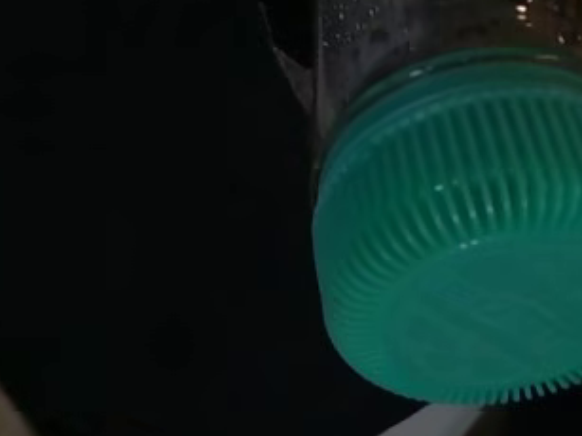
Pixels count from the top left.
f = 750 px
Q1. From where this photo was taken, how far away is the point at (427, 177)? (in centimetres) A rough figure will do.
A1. 6 cm.

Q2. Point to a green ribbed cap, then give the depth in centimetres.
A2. (503, 236), 6 cm

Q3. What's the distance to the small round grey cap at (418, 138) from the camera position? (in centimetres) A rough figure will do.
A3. Not in this picture.

